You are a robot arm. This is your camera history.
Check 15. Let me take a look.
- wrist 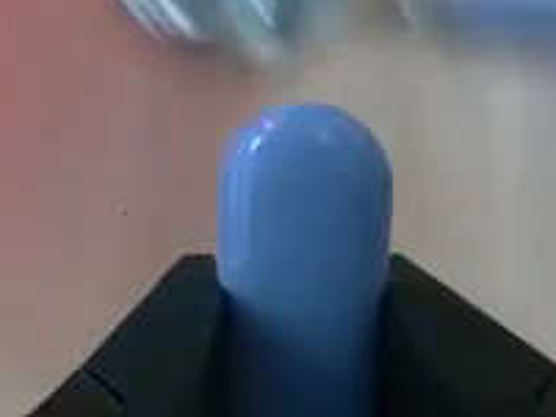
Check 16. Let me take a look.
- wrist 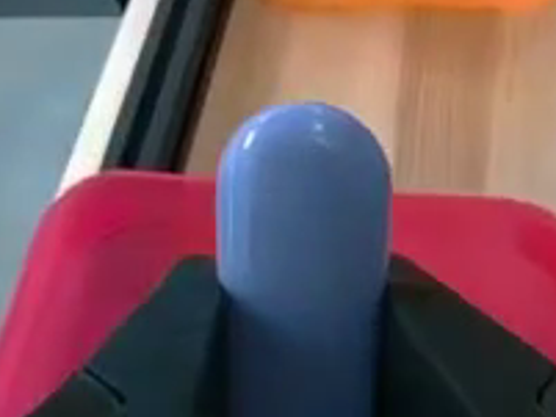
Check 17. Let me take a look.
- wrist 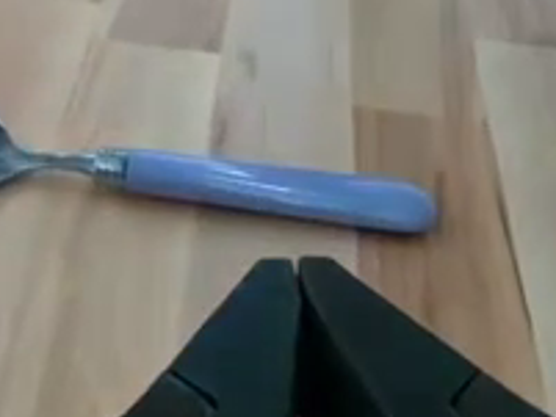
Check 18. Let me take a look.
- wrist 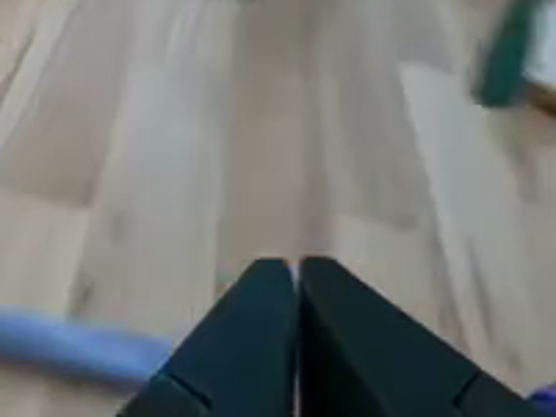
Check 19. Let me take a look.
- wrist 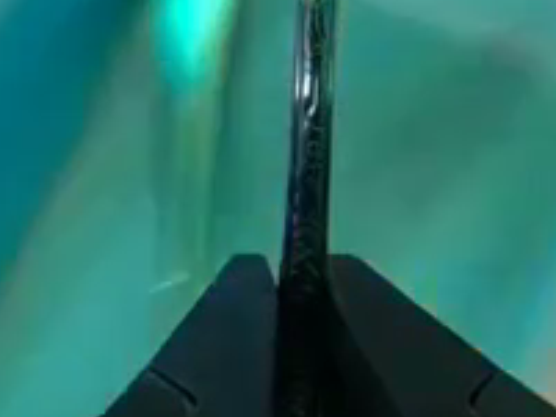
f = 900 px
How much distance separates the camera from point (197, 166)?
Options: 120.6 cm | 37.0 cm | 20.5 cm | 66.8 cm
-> 20.5 cm
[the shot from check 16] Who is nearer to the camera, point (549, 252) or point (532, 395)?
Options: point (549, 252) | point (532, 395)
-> point (532, 395)
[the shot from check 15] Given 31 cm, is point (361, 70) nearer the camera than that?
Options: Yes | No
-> Yes
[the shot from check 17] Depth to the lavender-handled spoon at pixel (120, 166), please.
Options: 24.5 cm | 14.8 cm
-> 24.5 cm
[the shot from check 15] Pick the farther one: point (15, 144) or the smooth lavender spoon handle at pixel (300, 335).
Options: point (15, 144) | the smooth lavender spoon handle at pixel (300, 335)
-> point (15, 144)
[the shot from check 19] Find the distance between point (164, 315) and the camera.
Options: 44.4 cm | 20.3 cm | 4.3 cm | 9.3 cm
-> 20.3 cm
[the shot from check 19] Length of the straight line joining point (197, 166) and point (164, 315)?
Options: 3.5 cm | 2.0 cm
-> 3.5 cm
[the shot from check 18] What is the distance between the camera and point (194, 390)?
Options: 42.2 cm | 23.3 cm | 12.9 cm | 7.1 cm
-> 7.1 cm
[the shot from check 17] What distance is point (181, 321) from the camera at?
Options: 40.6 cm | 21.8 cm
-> 21.8 cm
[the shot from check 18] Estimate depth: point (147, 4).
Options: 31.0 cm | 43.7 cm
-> 43.7 cm
